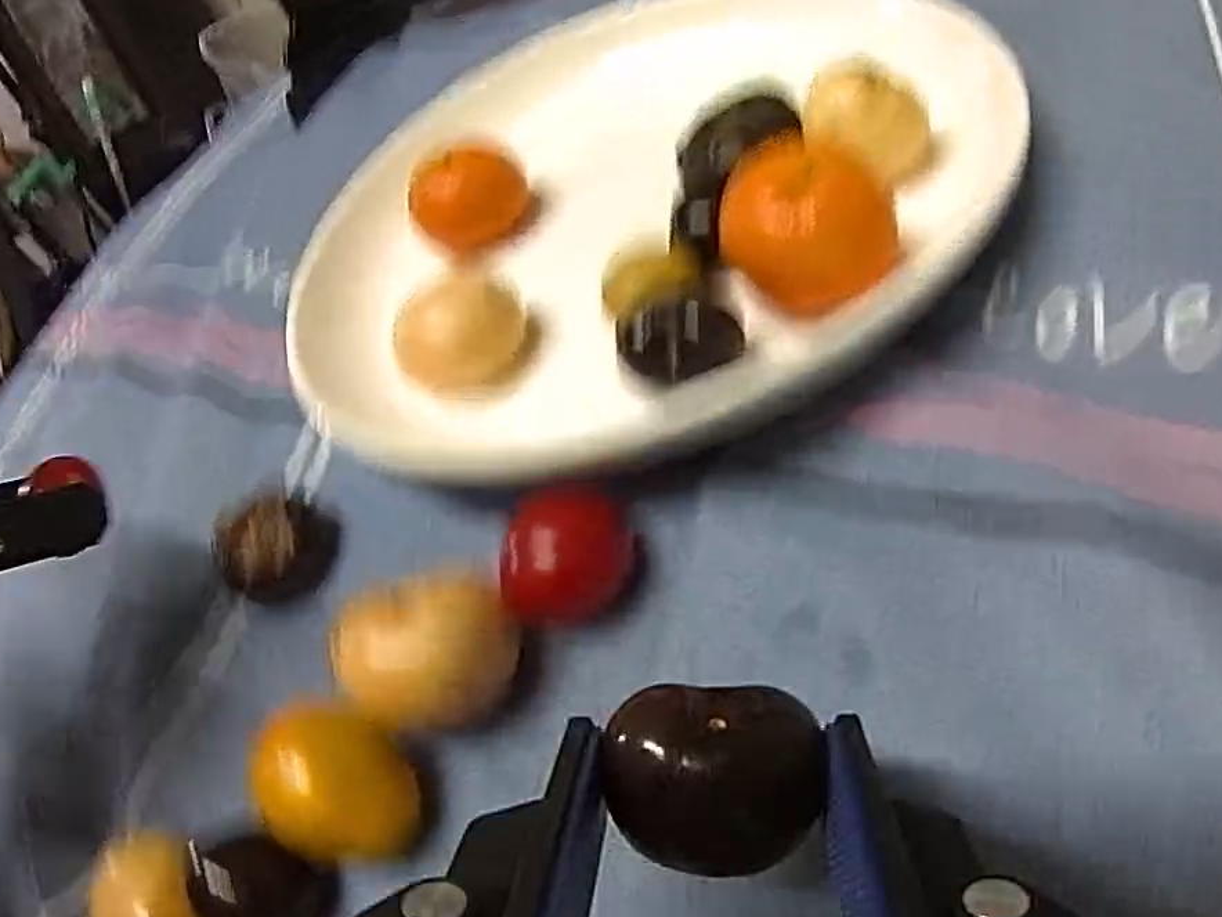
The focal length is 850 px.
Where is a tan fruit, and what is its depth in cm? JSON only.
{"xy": [426, 652], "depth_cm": 17.9}
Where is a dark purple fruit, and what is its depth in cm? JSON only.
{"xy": [711, 779], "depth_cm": 11.2}
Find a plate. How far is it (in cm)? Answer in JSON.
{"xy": [590, 176], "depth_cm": 29.9}
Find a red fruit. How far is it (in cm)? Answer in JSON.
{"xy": [568, 555], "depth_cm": 18.7}
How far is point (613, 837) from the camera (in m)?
0.168
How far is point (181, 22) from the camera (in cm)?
116.6
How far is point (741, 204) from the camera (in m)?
0.203
